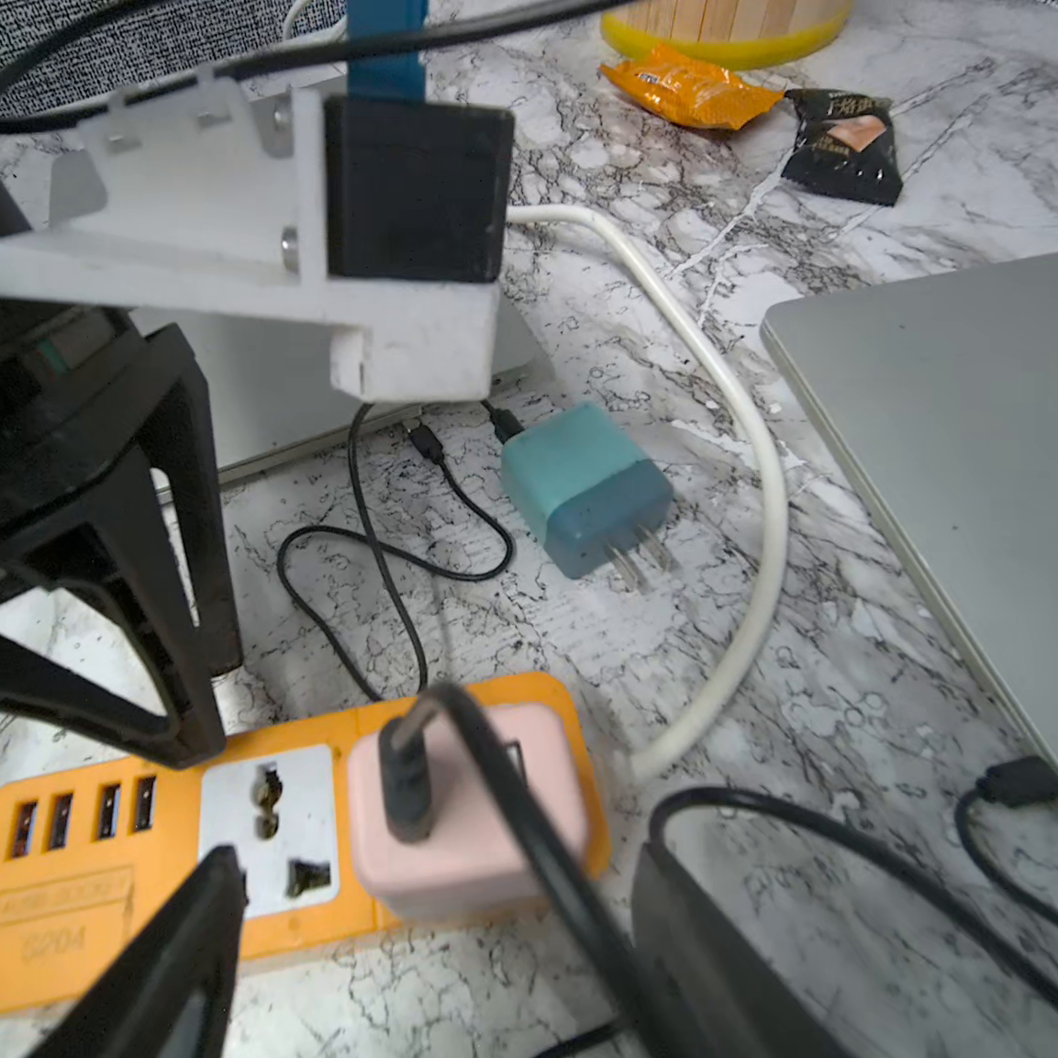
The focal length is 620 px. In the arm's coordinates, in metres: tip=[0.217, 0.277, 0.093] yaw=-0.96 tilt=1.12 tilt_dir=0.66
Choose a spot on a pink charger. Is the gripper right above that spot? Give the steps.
Pink charger: pixel (446, 877)
Spot straight below the gripper: (448, 896)
Gap right in the image ≈ 0.000 m
Gap up in the image ≈ 0.001 m
Image right, in the arm's axes = (cos(yaw), sin(yaw)) = (cos(-0.96), sin(-0.96)) = (0.574, -0.819)
Image up, in the arm's axes = (-sin(yaw), cos(yaw)) = (0.819, 0.574)
Move = gap right × image right + gap up × image up = 0.000 × (0.574, -0.819) + 0.001 × (0.819, 0.574) = (0.001, 0.001) m
Goal = tip + move = (0.217, 0.277) + (0.001, 0.001) = (0.218, 0.278) m
Length of the move = √(0.001² + 0.001²) = 0.001 m
Lined up (within 0.02 m)? 0.001 < 0.02, so yes
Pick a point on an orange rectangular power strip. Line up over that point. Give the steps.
Orange rectangular power strip: pixel (85, 846)
Spot straight below the gripper: (448, 896)
Gap right in the image ≈ -0.094 m
Gap up in the image ≈ 0.017 m
Image right, in the arm's axes = (cos(yaw), sin(yaw)) = (cos(-0.96), sin(-0.96)) = (0.574, -0.819)
Image up, in the arm's axes = (-sin(yaw), cos(yaw)) = (0.819, 0.574)
Move = gap right × image right + gap up × image up = -0.094 × (0.574, -0.819) + 0.017 × (0.819, 0.574) = (-0.040, 0.087) m
Goal = tip + move = (0.217, 0.277) + (-0.040, 0.087) = (0.177, 0.364) m
Length of the move = √((-0.040)² + 0.087²) = 0.096 m
Already lined up (within 0.02 m)? 0.096 ≥ 0.02, so no
